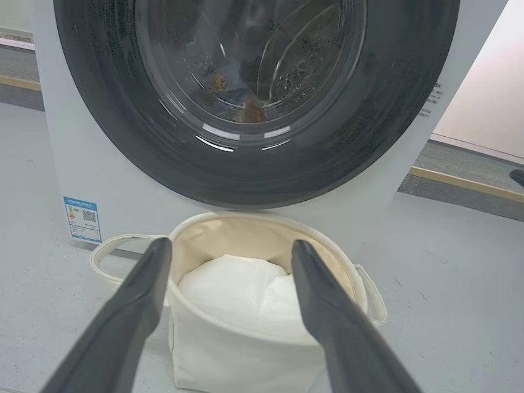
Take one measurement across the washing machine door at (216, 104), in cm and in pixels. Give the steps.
Real span ≈ 46.9 cm
Opposite edges: (86, 104), (423, 104)
Apparent span = 423 − 86 = 337 px
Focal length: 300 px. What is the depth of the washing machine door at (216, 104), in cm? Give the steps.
Depth = focal length × real span ÷ apparent span = 300 × 46.9 ÷ 337 = 41.8 cm
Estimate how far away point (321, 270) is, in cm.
8.4
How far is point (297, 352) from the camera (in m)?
0.382
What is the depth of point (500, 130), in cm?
143.3
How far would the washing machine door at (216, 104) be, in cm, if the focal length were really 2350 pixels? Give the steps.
Depth = focal length × real span ÷ apparent span = 2350 × 46.9 ÷ 337 = 327.0 cm
